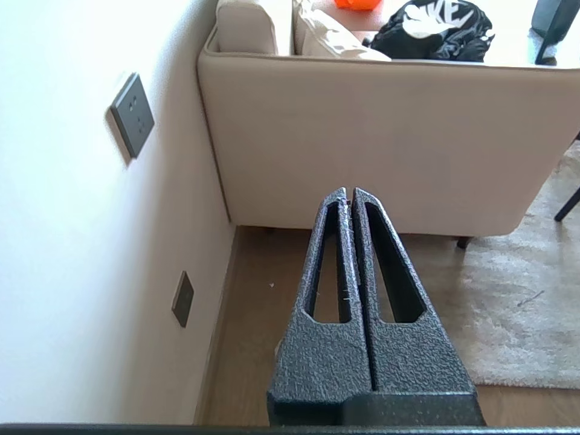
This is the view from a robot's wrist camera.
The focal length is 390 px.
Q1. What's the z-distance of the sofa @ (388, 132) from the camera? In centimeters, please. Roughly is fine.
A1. Roughly 88cm.

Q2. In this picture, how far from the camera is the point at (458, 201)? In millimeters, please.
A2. Its depth is about 1029mm.

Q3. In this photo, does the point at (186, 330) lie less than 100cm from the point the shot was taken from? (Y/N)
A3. Y

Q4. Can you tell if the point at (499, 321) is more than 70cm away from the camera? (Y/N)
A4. Y

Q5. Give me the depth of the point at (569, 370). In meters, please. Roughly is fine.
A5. It's 1.01m away.

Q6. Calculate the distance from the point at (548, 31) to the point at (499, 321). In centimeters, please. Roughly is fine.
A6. ~186cm

